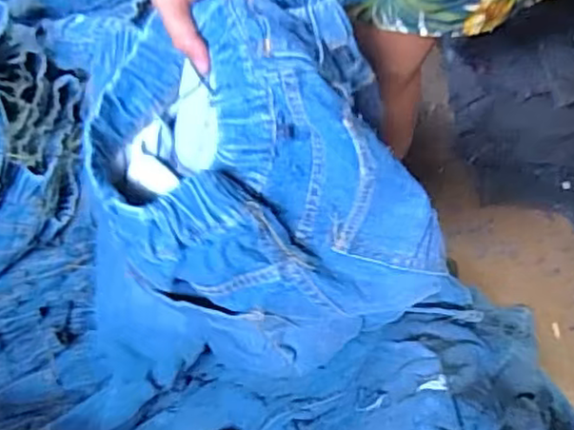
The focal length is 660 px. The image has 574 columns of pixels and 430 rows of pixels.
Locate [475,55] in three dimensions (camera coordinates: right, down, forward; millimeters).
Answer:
(368, -308, 1263)

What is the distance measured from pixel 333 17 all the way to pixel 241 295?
235 mm

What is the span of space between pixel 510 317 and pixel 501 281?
13.9 cm

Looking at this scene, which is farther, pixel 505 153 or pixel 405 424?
pixel 505 153

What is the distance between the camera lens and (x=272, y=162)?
0.551 meters

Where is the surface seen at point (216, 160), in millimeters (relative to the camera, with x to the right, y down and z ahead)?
(-56, -44, 549)

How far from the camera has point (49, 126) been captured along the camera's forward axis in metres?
0.836

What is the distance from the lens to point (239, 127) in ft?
1.758

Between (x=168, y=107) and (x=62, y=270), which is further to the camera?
(x=62, y=270)

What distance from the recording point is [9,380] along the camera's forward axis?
833 mm

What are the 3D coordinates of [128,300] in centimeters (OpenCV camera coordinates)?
(-15.6, 8.6, 67.5)

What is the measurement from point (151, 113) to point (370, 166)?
19.1cm

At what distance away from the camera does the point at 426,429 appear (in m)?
0.633

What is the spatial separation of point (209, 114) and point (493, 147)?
793 mm

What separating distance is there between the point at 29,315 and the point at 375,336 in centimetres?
42.4

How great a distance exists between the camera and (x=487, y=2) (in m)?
0.603

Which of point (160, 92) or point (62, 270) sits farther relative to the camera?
point (62, 270)

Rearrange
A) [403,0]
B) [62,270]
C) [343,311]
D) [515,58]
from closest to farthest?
[343,311], [403,0], [62,270], [515,58]

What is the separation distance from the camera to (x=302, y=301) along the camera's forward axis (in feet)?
1.699

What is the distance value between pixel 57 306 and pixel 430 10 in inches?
22.43

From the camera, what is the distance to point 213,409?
0.759 m

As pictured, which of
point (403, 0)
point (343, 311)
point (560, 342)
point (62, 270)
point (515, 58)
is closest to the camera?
point (343, 311)

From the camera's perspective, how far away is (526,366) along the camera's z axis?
882mm
